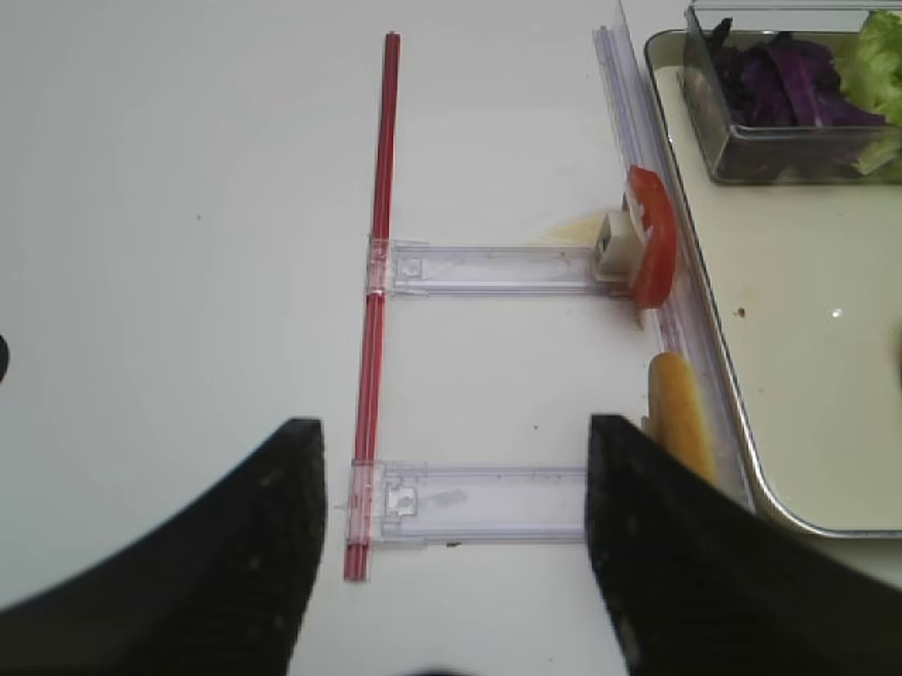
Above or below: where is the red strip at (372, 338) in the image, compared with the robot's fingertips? above
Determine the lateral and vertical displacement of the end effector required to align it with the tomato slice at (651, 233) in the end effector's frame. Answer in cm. right by 10.1; down by 2.2
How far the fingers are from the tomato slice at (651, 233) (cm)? 25.3
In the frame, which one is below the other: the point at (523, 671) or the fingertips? the point at (523, 671)
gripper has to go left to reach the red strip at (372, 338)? yep
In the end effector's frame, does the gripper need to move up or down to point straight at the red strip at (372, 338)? down
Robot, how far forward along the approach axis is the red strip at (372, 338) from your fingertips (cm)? 23.9
